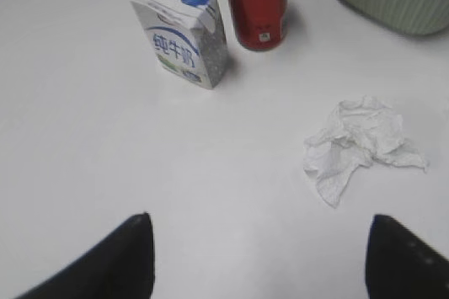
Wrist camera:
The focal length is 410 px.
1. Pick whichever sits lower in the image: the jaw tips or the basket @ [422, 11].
The jaw tips.
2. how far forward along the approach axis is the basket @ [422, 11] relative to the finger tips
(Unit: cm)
28.4 centimeters.
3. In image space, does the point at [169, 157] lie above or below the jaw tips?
Above.
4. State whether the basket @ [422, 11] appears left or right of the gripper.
Right.
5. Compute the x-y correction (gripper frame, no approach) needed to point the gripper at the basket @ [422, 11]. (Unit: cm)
14.7 centimeters to the right and 4.7 centimeters up.
